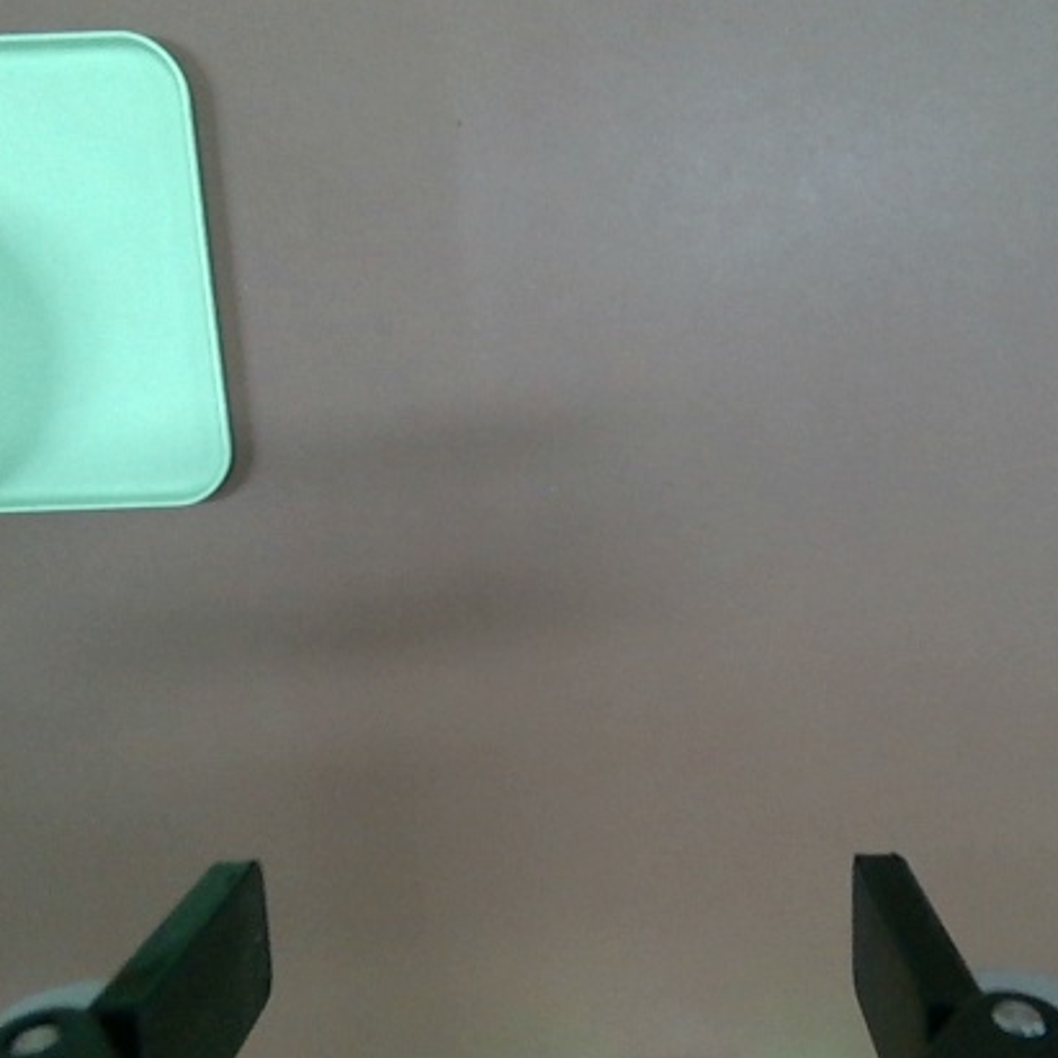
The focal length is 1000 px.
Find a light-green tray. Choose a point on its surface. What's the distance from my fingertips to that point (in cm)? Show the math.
Where the fingertips would meet: pixel (561, 871), depth ≈ 16.4 cm
Light-green tray: pixel (6, 181), depth ≈ 56.3 cm
Forward = object depth - fingertip depth = 56.3 - 16.4 = 39.9 cm
Right of the fingertips ≈ -34.3 cm
Down from the fingertips ≈ -24.7 cm
Distance = √(forward² + right² + down²) = √(39.9² + (-34.3)² + (-24.7)²) = 58.1 cm
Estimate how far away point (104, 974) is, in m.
0.678
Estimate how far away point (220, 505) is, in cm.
60.8
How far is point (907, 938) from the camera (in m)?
0.122
